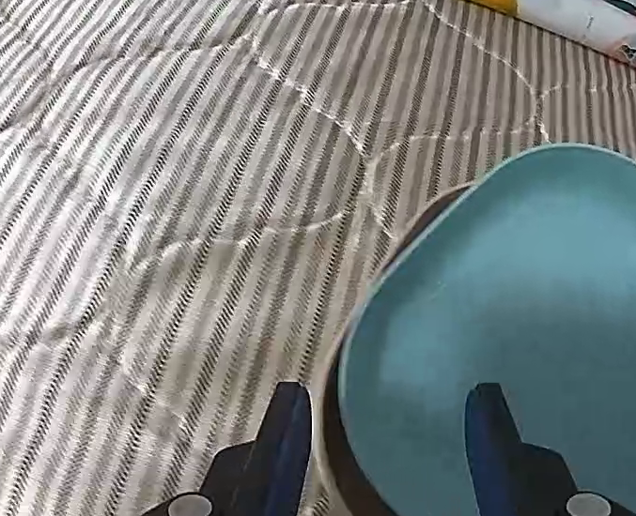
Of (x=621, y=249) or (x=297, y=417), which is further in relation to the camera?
(x=621, y=249)

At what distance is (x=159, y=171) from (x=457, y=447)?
0.501ft

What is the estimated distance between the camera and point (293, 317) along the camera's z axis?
0.20 m

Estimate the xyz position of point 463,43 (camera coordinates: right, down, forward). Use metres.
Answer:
(0.077, -0.117, 0.292)

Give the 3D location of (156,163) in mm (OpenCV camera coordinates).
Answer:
(-66, -38, 225)

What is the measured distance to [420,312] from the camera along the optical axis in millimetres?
164

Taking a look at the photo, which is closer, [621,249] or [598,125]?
[621,249]

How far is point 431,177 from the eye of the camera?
241 mm

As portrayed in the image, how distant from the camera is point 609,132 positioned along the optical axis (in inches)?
10.90

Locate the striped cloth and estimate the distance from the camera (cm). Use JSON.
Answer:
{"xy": [22, 165], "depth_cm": 21.6}

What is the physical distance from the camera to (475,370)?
16.2 cm

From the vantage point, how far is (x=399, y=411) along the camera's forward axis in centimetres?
15.0

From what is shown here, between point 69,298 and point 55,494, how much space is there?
69mm

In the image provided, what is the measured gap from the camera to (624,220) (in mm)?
178

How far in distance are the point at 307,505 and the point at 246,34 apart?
21.5 centimetres

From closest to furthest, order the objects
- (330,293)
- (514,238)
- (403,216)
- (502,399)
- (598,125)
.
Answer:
(502,399) < (514,238) < (330,293) < (403,216) < (598,125)

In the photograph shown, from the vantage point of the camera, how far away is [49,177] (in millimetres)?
215

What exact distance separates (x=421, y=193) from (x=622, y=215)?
8.5 centimetres
